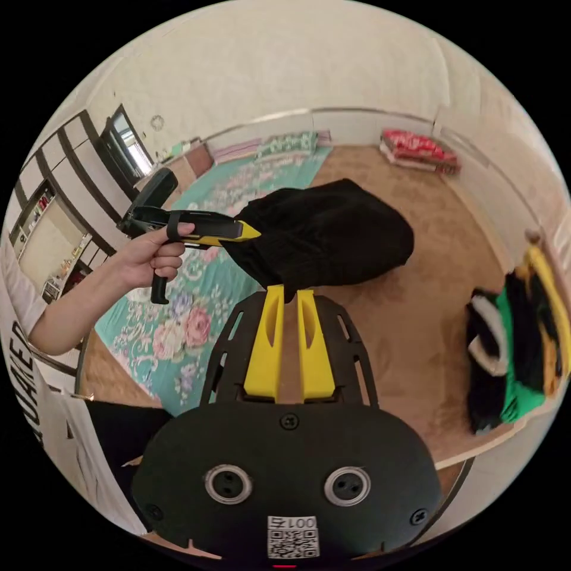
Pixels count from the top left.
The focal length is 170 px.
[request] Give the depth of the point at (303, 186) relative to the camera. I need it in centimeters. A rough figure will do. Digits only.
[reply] 75
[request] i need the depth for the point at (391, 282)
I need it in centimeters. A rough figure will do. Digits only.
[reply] 41
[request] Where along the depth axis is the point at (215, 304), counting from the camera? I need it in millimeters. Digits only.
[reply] 483
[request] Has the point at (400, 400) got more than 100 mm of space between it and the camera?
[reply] Yes
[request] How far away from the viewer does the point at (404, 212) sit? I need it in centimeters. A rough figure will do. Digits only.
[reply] 53
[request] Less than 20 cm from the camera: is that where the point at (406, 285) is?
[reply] No
